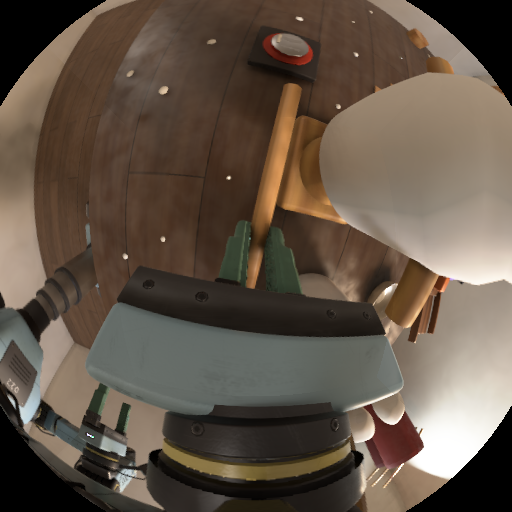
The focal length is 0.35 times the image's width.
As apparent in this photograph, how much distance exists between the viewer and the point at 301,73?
178mm

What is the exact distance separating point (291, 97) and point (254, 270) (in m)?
0.148

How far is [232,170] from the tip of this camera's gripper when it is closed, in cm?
15.7

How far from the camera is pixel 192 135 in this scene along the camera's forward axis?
0.222 metres

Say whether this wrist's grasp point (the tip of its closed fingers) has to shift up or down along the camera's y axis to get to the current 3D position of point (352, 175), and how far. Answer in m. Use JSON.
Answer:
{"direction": "up", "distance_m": 0.033}

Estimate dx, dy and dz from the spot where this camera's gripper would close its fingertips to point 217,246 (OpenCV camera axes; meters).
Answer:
(-0.067, 0.003, 0.146)

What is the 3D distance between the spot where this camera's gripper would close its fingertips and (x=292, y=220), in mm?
163

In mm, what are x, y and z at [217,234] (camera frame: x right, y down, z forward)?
(-64, -36, 290)

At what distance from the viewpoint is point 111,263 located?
0.915ft

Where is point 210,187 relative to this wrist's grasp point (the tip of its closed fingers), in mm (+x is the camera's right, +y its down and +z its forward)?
(-73, -88, 107)

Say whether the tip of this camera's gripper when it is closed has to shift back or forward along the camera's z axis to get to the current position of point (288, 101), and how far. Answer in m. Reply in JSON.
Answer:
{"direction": "back", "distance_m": 0.051}

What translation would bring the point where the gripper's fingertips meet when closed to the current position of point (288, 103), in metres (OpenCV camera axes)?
(0.024, -0.099, -0.051)

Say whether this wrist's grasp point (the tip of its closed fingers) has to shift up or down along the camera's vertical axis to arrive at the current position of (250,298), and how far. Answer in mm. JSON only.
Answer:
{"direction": "down", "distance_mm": 34}

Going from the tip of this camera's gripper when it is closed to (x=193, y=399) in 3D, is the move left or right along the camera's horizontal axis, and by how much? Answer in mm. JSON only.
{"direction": "left", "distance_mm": 17}

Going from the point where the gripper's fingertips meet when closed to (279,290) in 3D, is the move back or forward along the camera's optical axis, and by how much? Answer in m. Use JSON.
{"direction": "back", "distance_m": 0.063}

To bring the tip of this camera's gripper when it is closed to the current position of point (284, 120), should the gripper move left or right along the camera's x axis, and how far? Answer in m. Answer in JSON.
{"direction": "right", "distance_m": 0.020}

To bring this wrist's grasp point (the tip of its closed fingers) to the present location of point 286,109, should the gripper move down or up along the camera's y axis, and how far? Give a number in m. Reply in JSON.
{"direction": "up", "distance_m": 0.093}

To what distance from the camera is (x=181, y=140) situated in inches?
8.73
